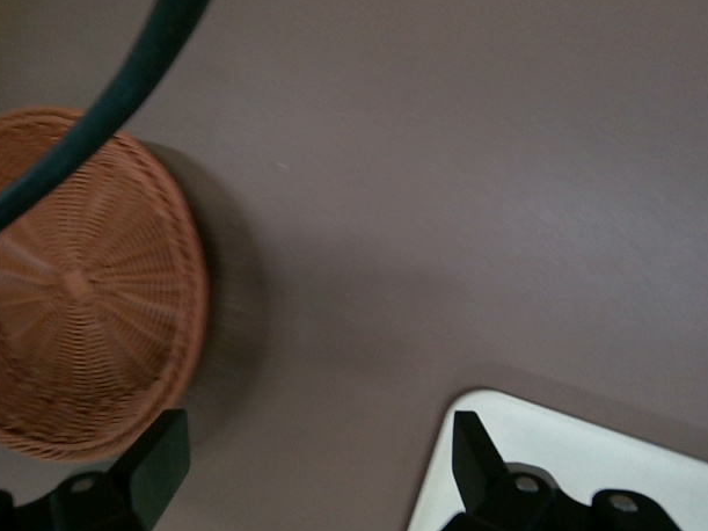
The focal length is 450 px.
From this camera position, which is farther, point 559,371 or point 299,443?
point 299,443

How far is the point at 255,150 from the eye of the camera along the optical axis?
37.9cm

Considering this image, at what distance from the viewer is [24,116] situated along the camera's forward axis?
360mm

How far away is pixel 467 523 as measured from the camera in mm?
84

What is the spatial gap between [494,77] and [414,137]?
0.073 metres

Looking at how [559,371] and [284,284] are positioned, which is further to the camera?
[284,284]

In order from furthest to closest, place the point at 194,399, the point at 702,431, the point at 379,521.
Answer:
the point at 194,399
the point at 379,521
the point at 702,431

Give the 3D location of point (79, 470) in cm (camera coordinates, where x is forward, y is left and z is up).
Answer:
(43.7, 26.9, -20.0)

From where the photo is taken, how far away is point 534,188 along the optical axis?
33.5cm

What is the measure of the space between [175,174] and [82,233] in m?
0.100

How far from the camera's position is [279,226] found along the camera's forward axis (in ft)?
1.240

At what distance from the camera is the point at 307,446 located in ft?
1.263

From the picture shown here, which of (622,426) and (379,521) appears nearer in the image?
(622,426)

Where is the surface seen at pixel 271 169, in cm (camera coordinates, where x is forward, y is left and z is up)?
(37.7, 6.9, 8.0)

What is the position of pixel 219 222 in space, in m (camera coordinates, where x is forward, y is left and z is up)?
(0.389, 0.116, 0.037)

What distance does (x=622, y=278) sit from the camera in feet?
1.068

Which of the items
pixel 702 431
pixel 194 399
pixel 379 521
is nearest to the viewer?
pixel 702 431

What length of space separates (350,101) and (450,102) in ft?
0.257

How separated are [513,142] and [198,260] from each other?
0.826ft

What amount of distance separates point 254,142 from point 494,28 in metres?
0.207

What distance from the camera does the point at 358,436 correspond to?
0.375 m

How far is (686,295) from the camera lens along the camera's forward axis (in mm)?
317

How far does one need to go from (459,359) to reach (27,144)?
1.318 feet
